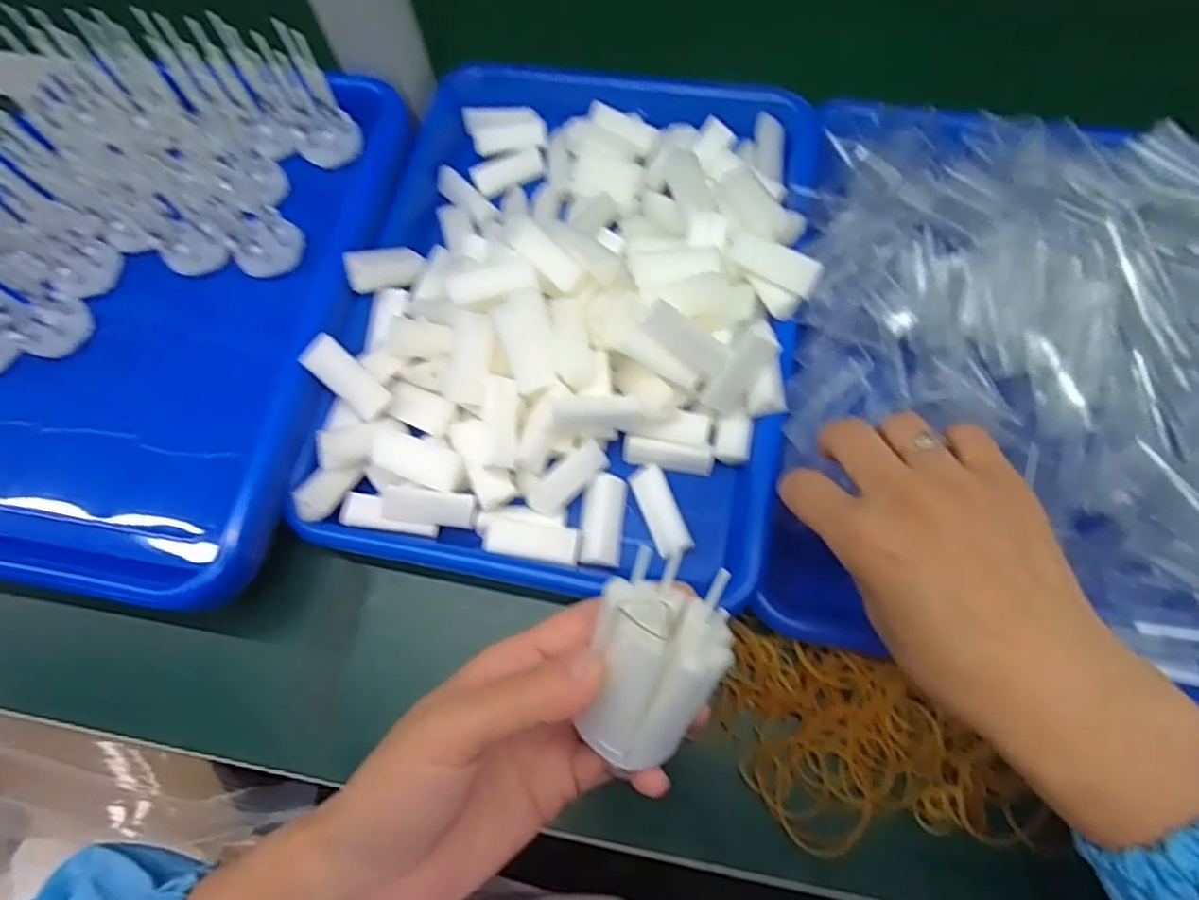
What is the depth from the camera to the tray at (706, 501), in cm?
35.5
